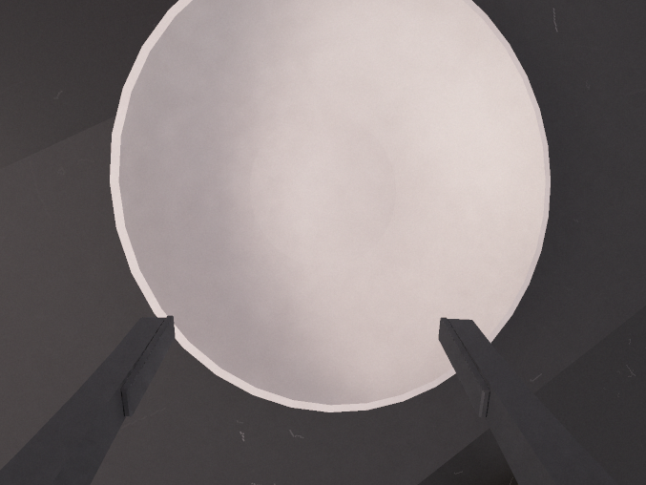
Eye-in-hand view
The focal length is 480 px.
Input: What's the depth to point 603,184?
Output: around 30.1 centimetres
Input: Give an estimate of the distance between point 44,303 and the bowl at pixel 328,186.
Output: around 14.0 centimetres
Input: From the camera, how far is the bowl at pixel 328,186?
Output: around 24.3 centimetres
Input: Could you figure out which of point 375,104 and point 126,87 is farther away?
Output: point 375,104
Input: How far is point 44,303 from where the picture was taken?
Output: around 20.9 centimetres
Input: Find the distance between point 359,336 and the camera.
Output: around 23.5 centimetres
